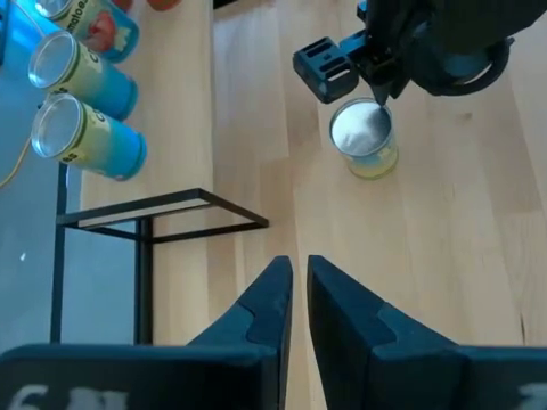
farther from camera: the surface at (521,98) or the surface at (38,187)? the surface at (38,187)
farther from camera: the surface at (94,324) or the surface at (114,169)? the surface at (94,324)
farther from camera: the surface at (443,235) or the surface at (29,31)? the surface at (29,31)
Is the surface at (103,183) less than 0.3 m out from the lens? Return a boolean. false
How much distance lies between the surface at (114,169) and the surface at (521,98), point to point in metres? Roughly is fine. 0.48 m
